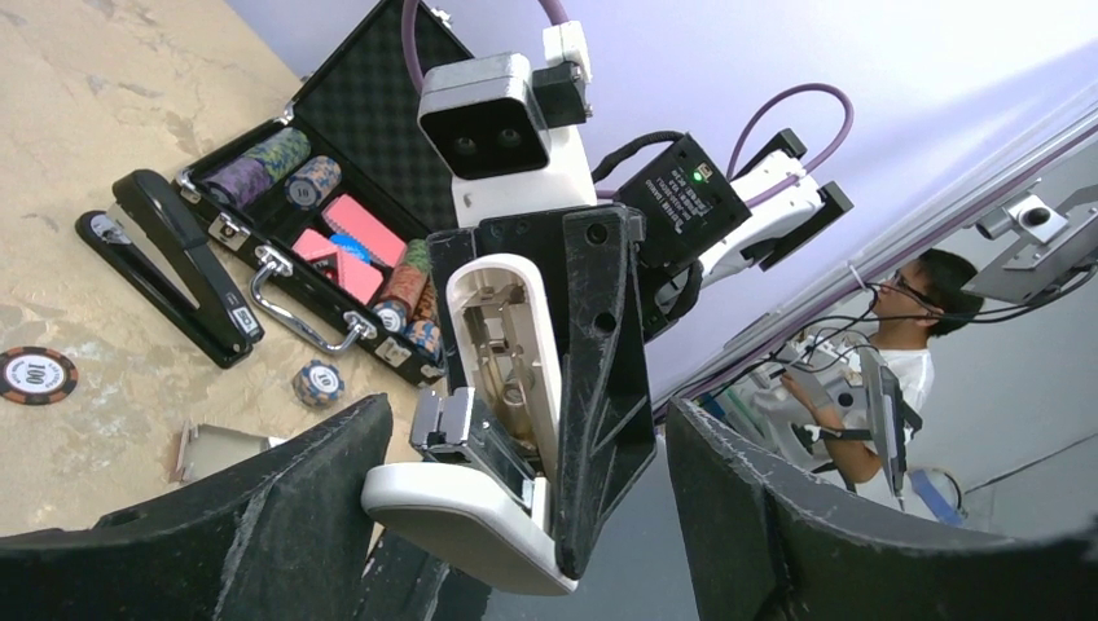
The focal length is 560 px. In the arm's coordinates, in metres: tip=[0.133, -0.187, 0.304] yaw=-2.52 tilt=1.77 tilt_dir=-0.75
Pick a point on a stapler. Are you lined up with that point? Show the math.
Stapler: pixel (146, 236)
Where the gripper would land if it went straight down: (499, 427)
Gap right in the picture ≈ -0.157 m
Gap up in the picture ≈ 0.279 m
Picture right, in the arm's axes = (cos(yaw), sin(yaw)) = (cos(-2.52), sin(-2.52)) = (-0.813, -0.582)
Picture up, in the arm's axes = (-sin(yaw), cos(yaw)) = (0.582, -0.813)
Move = gap right × picture right + gap up × picture up = -0.157 × (-0.813, -0.582) + 0.279 × (0.582, -0.813) = (0.290, -0.135) m
Target = tip + move = (0.133, -0.187) + (0.290, -0.135) = (0.423, -0.322) m
Length of the move = √(0.290² + (-0.135)²) = 0.320 m
Lined up (within 0.02 m)? 0.320 ≥ 0.02, so no
